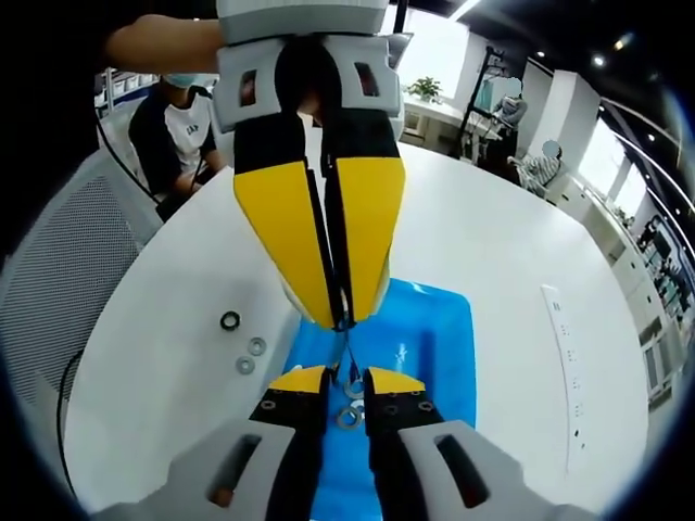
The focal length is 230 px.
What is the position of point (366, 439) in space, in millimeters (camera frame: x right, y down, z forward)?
(13, 126, 131)

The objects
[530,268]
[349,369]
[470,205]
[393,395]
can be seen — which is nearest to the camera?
[393,395]

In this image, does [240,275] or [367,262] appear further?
[240,275]

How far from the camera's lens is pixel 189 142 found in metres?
0.566

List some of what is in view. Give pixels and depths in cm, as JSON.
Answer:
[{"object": "person", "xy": [178, 121], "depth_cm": 48.2}, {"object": "container", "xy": [433, 338], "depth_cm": 18.9}]

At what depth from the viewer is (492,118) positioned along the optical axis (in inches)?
45.99

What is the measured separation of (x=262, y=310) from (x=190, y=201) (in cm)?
24.0

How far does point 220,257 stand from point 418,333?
0.716 ft

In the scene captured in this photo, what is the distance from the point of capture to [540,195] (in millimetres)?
1452

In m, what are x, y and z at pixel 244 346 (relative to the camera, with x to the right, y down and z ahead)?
(-0.087, 0.068, 0.168)

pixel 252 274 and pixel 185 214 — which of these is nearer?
pixel 252 274

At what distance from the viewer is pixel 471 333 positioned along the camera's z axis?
0.470 ft

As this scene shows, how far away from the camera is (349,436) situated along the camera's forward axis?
13.1 centimetres

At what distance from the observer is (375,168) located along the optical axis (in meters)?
0.062

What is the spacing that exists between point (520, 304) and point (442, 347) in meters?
0.162

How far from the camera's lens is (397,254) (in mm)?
265

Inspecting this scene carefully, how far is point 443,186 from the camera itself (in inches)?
16.43

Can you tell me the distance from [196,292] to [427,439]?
0.228 m
